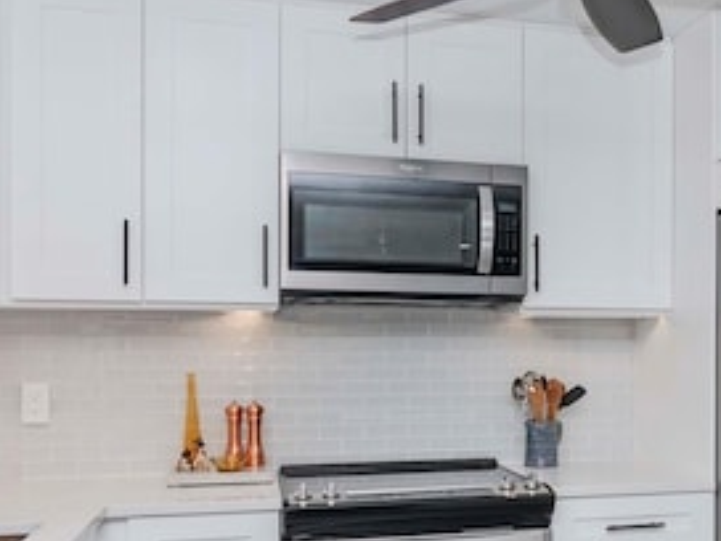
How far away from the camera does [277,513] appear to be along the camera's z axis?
8.41 ft

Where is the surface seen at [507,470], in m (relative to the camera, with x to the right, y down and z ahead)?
(0.49, 0.67, 3.10)

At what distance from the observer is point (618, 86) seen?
307 cm

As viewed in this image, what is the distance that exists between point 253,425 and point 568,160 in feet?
4.36

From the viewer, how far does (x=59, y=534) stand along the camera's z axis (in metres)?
2.21

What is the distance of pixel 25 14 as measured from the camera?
9.53ft

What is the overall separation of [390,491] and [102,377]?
3.39 ft

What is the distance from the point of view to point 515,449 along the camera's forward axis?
3236 mm

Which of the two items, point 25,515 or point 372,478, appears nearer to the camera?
point 25,515

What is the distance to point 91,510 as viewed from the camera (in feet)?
8.19

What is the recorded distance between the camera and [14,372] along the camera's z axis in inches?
122

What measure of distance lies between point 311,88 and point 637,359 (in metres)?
1.46

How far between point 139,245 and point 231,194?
0.30m

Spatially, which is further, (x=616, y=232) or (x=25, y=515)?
(x=616, y=232)

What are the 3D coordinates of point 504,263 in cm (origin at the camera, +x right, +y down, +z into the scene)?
(45, -2, 288)

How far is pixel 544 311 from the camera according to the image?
300 cm

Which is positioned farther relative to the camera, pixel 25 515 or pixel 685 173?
pixel 685 173

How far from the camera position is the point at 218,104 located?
2949 mm

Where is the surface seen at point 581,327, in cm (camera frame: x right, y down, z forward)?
(80, 20, 331)

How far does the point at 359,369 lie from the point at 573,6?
135 cm

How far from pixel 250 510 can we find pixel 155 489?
0.40 metres
